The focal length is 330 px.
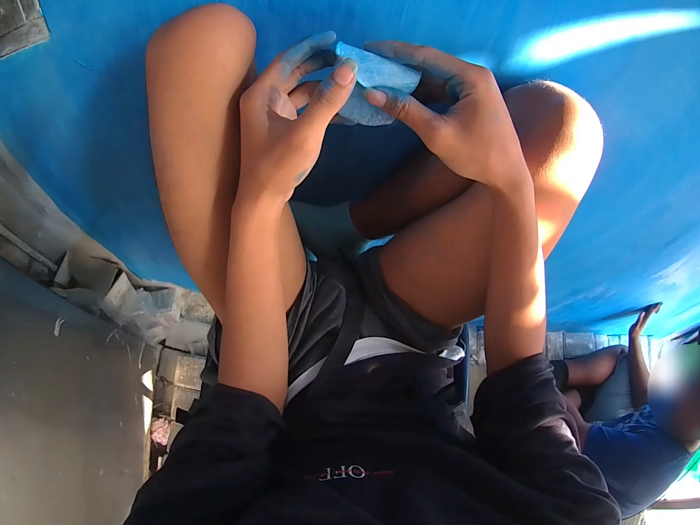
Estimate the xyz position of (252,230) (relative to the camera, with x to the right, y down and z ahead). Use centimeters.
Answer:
(-7.7, -2.5, 25.1)

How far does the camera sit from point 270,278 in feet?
0.954

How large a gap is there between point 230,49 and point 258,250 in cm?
16.8

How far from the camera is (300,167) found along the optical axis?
0.725 feet

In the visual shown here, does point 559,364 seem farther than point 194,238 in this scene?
Yes

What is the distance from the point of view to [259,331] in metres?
0.300

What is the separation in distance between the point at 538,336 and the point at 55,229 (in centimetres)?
118.2

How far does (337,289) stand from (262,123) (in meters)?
0.244

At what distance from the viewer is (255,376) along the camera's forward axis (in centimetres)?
31.0

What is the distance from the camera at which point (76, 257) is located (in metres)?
0.852

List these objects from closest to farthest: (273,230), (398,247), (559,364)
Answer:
(273,230)
(398,247)
(559,364)

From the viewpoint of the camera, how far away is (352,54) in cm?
20.1

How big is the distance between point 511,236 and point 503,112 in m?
0.104

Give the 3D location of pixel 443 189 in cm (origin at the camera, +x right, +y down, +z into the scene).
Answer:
(11.2, -8.6, 37.2)

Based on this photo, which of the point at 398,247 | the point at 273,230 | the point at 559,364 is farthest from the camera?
the point at 559,364

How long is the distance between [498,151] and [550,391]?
0.249m

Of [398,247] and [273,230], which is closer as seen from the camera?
[273,230]

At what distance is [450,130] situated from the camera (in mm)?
211

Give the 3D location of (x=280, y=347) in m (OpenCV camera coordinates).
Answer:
(-0.070, 0.088, 0.325)

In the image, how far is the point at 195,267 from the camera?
299 mm

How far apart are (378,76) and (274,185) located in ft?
0.362

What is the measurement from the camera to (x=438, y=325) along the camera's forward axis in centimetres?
40.5
